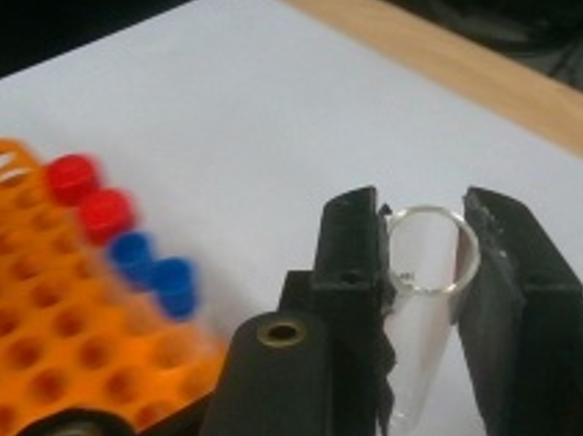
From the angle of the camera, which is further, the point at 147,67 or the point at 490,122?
the point at 147,67

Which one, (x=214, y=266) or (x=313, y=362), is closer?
(x=313, y=362)

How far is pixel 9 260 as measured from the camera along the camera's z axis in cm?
30.7

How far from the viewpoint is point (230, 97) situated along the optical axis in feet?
1.553

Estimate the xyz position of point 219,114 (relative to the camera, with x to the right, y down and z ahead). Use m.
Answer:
(-0.052, -0.078, 0.459)

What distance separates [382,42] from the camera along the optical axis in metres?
0.548

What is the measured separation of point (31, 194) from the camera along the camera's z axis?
344 mm

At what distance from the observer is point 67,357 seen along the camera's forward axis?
26.5 cm

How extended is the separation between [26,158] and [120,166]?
0.073 meters

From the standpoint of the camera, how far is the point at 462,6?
152.7 cm

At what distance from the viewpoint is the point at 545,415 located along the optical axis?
76 millimetres

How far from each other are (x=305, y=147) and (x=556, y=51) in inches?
57.37

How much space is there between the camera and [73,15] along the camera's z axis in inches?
43.78

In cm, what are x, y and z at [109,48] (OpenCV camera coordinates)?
(-15.7, -14.8, 54.1)

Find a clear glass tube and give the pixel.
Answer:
[418, 321]

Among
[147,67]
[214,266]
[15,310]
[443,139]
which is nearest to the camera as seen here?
[15,310]

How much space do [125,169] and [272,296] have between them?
0.155m
